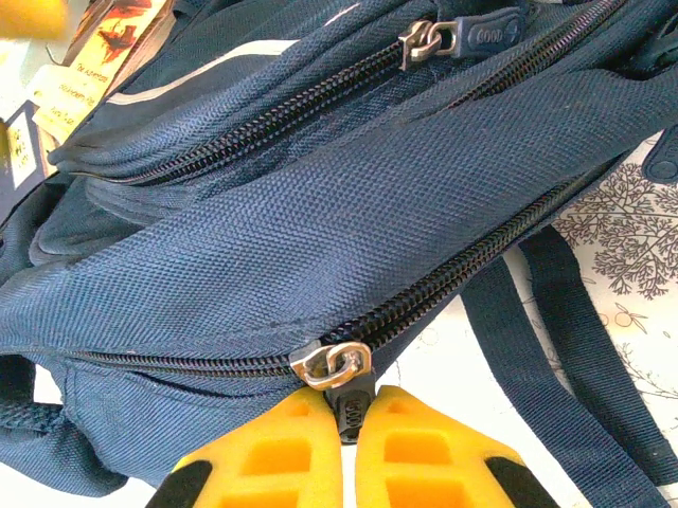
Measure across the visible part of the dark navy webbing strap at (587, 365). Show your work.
True size: about 2.4 cm
Edges: (566, 377), (615, 352)
Size in pixels = sqrt((615 - 566)^2 + (377 - 352)^2) = 55 px
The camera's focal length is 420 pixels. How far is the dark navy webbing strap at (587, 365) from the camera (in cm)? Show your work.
Depth = focal length * true size / size in pixels = 420 * 2.4 / 55 = 18.3 cm
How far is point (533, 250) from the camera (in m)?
0.21
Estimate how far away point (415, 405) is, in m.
0.08
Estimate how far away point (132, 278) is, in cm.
8.1
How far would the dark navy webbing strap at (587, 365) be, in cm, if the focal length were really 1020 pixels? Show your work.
Depth = focal length * true size / size in pixels = 1020 * 2.4 / 55 = 44.5 cm
